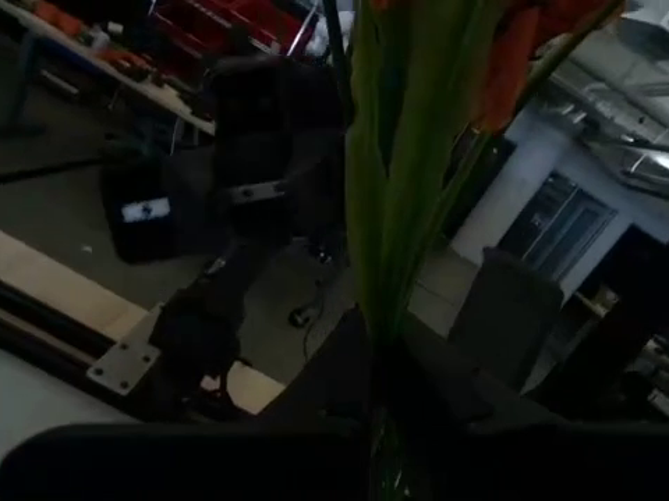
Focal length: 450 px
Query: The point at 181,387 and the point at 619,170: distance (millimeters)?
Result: 4879
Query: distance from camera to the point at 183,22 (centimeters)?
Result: 364.3
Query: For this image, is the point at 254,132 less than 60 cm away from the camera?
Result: yes
